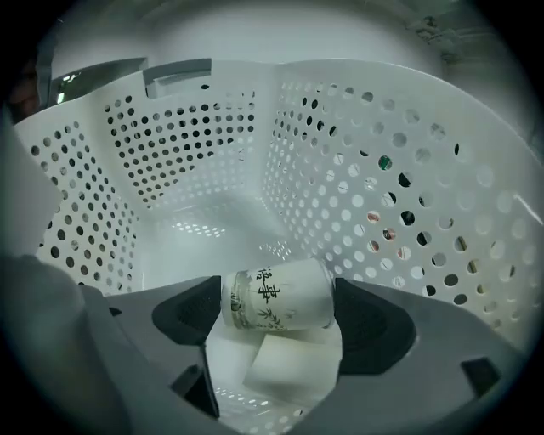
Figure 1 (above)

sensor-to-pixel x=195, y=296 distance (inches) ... 2
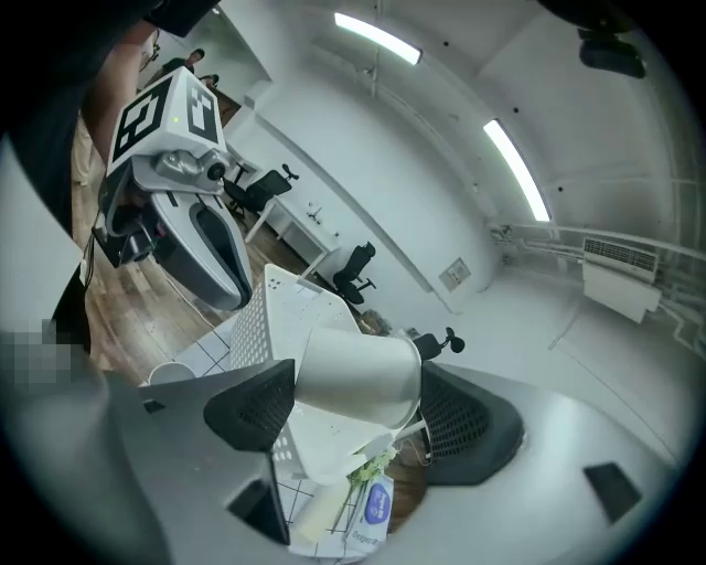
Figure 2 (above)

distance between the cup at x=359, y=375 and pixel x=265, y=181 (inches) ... 115
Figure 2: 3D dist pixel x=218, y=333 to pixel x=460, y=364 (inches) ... 118
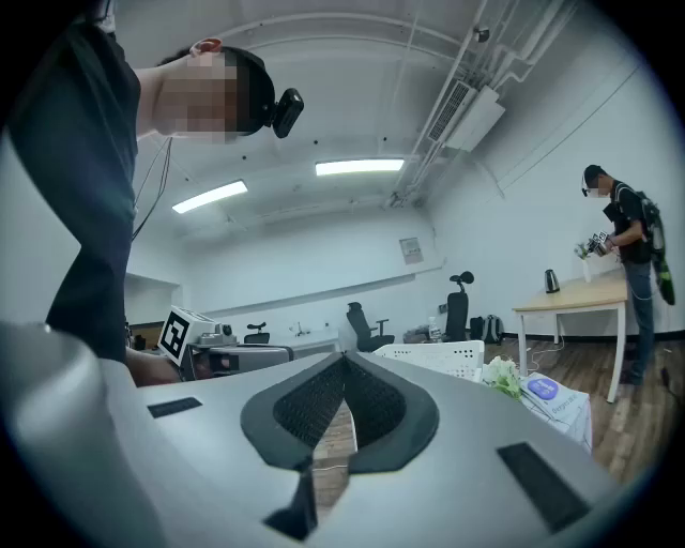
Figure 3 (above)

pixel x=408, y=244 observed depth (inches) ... 129
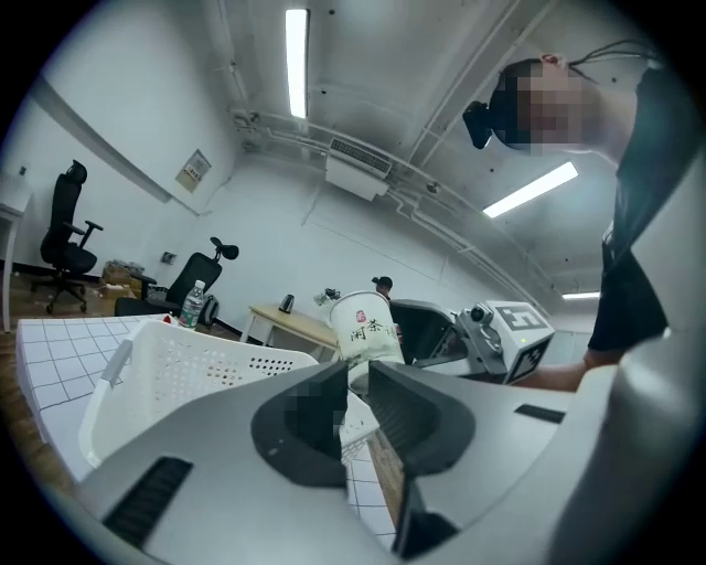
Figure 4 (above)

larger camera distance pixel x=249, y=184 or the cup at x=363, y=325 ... pixel x=249, y=184
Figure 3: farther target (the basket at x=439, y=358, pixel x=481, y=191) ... pixel x=481, y=191
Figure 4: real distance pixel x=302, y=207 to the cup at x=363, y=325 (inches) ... 114
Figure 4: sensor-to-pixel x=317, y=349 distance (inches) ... 94
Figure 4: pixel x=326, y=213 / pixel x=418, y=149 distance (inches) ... 69
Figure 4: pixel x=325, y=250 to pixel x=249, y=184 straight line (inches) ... 75
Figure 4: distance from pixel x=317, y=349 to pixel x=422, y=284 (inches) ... 81
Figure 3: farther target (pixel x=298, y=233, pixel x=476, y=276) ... pixel x=298, y=233
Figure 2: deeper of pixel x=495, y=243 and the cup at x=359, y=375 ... pixel x=495, y=243
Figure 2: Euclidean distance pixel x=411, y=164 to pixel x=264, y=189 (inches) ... 93
